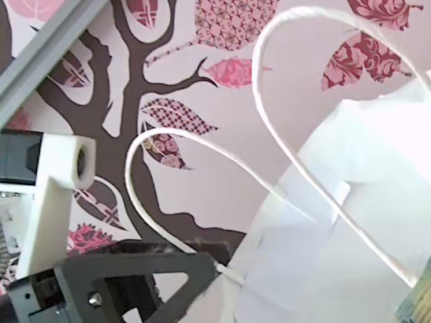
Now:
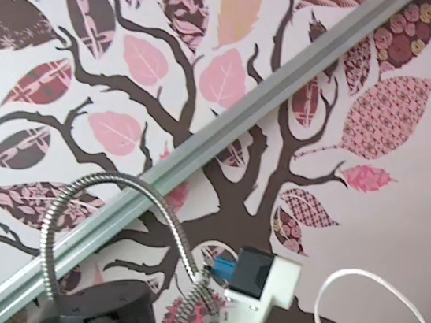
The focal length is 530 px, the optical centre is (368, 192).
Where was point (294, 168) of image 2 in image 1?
[149, 76]
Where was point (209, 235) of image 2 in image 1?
hidden
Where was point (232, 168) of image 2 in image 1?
[77, 90]
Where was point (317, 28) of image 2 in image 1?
out of view
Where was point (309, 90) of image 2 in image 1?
out of view
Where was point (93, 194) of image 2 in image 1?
out of view
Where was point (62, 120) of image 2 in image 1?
out of view
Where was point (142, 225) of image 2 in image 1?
out of view
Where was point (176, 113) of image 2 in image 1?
out of view
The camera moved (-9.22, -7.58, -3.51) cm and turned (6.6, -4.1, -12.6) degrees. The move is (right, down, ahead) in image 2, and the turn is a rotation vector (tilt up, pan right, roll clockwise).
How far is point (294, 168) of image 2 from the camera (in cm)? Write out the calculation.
In image 1: (149, 76)
Lens distortion: small, but non-square pixels can throw off triangulation
Depth by eye ≈ 70.1 cm
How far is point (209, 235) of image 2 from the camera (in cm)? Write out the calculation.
In image 1: hidden, so can't triangulate
Depth by eye ≈ 68.0 cm
